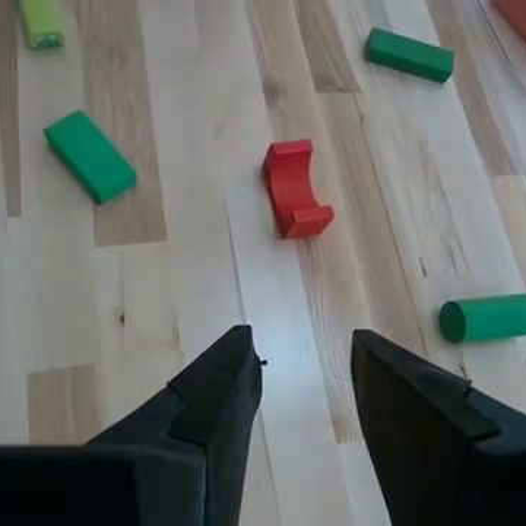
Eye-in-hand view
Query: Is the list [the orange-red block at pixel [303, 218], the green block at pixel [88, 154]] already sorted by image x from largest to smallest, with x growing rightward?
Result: Yes
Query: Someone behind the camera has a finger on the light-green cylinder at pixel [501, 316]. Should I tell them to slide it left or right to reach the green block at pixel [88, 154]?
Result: Left
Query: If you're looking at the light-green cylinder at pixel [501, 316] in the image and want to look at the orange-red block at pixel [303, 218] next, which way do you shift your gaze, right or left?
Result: Left
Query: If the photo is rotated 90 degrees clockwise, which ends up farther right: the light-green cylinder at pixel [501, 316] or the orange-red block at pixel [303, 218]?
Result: The orange-red block
